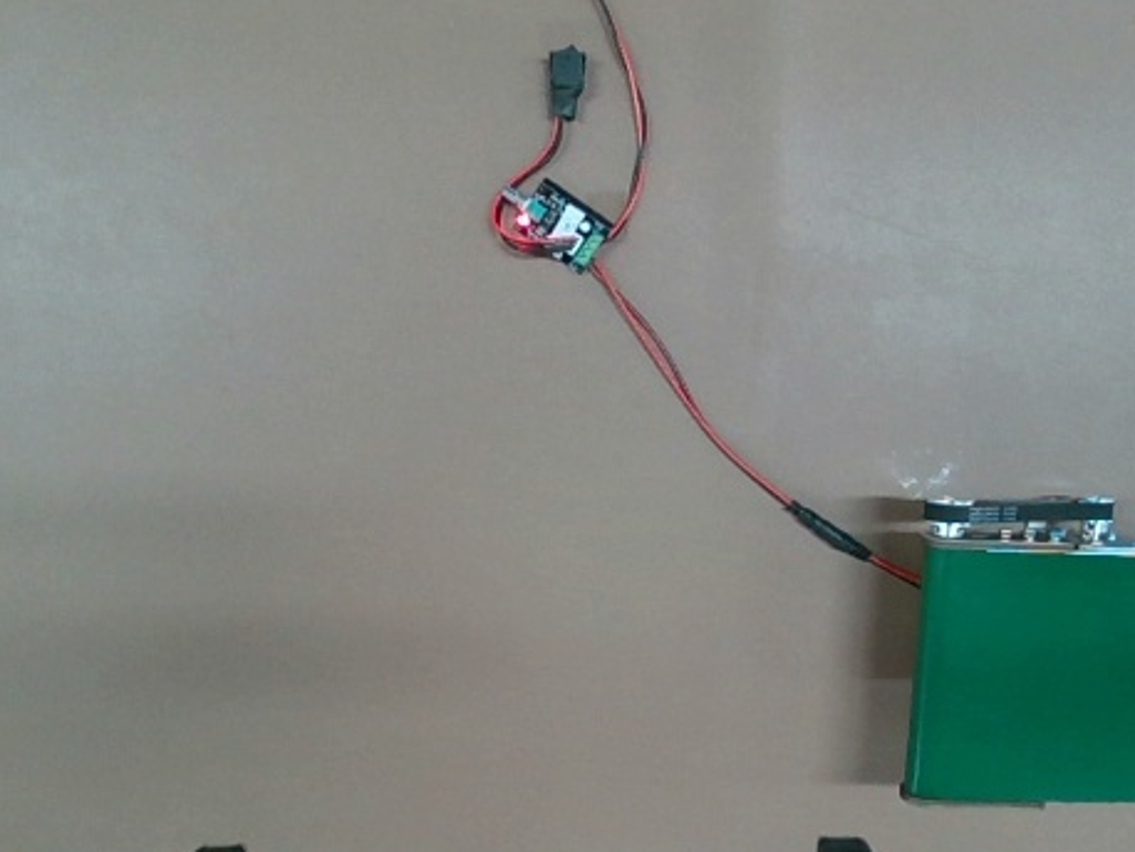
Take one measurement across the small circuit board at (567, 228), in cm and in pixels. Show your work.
Actual size ≈ 5.0 cm
Endpoints: (526, 201), (598, 249)
Size in the image = sqrt((598 - 526)^2 + (249 - 201)^2) = 87 px
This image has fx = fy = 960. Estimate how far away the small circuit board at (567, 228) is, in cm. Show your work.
Depth = focal length * actual size / size in the image = 960 * 5.0 / 87 = 55.2 cm
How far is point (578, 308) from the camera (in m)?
0.58
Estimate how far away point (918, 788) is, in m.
0.56
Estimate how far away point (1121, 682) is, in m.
0.55
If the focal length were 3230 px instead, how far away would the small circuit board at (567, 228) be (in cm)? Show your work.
Depth = focal length * actual size / size in the image = 3230 * 5.0 / 87 = 185.6 cm
